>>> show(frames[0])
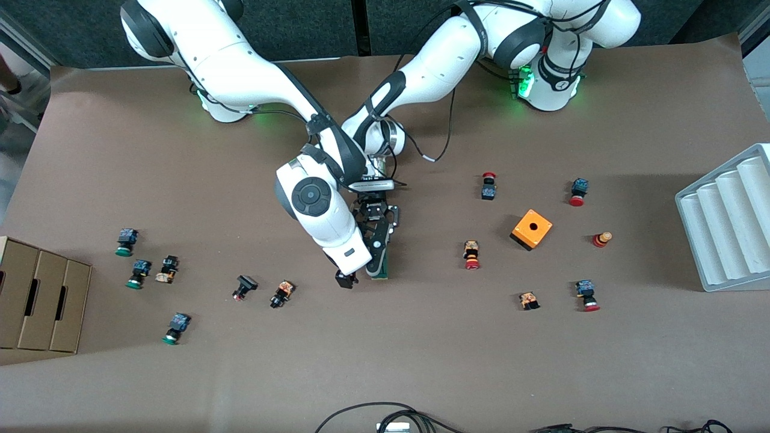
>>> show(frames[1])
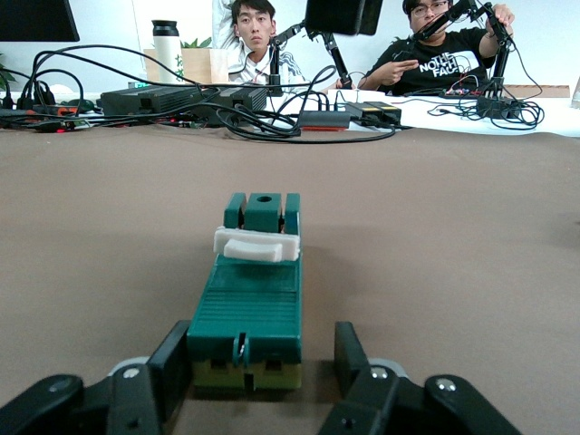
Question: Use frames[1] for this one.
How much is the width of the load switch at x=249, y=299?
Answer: Approx. 4.3 centimeters

